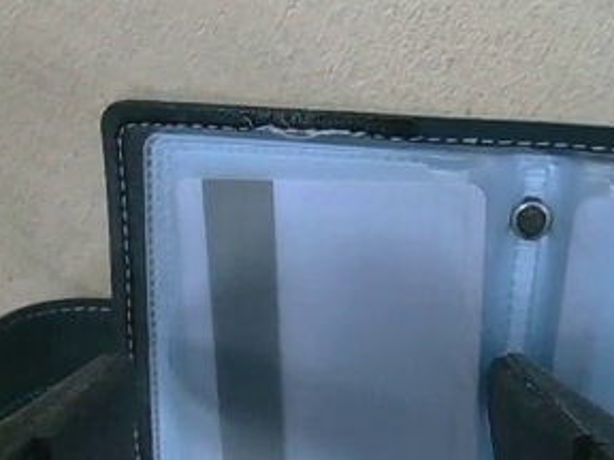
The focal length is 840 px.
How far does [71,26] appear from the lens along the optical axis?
15.9 cm

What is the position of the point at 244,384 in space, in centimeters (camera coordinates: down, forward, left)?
(3.0, 16.0, 1.2)

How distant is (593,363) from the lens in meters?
0.139

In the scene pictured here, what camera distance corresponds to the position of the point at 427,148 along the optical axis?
145 mm

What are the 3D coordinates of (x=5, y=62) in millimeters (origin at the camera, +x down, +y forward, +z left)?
(-32, 164, 58)

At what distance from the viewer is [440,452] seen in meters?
0.152

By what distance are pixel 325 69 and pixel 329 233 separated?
29 mm

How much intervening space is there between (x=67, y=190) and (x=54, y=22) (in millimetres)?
32

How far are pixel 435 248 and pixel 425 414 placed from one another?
3.2cm

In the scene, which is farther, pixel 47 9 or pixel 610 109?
pixel 47 9

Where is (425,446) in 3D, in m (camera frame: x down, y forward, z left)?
(0.040, 0.153, -0.022)

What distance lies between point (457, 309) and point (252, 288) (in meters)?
0.037

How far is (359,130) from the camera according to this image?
15.0 centimetres

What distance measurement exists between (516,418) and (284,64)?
72mm

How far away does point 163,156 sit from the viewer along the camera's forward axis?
0.503ft

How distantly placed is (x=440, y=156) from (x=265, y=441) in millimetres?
65

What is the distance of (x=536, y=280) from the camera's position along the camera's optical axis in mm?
141

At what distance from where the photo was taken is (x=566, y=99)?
0.139 metres

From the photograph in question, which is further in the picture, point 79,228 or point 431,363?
point 79,228

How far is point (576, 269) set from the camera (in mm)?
137
